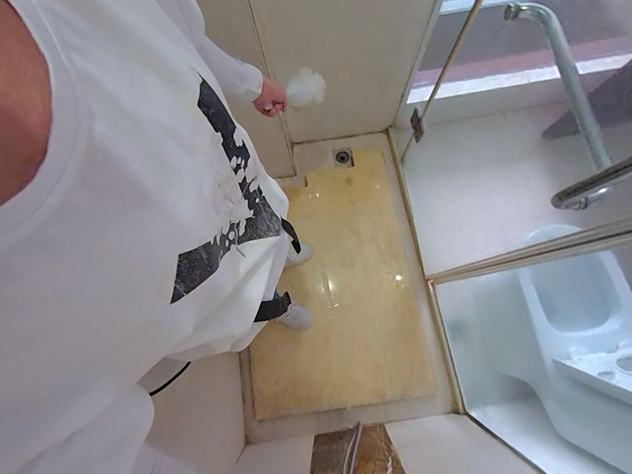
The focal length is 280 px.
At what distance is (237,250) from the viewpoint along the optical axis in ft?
1.062

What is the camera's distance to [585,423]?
752 millimetres

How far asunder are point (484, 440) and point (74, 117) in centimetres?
124.4

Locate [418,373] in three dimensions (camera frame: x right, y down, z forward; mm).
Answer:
(421, 559, 1153)

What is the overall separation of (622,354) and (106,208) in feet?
4.065

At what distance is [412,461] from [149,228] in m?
1.072

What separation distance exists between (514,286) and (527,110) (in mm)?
806

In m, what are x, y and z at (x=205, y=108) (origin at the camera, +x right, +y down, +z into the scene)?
(-0.086, -0.099, 0.219)

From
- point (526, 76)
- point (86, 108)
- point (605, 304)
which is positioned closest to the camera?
point (86, 108)

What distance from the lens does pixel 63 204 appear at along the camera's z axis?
0.139 m

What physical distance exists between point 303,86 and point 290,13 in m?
0.494

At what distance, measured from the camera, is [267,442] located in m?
1.129

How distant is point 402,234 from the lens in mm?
1341

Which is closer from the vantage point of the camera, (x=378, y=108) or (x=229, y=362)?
(x=229, y=362)

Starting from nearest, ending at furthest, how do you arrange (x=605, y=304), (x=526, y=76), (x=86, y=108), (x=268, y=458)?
(x=86, y=108)
(x=605, y=304)
(x=268, y=458)
(x=526, y=76)

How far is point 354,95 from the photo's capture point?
1328mm

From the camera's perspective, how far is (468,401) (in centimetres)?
109.3

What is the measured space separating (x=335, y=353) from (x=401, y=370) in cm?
27.6

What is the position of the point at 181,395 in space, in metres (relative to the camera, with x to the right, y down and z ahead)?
(-0.478, 0.561, 1.000)

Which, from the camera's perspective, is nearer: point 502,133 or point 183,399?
point 183,399

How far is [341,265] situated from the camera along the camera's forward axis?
1286 millimetres

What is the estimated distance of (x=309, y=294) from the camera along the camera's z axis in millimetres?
1270

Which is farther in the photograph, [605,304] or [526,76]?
[526,76]
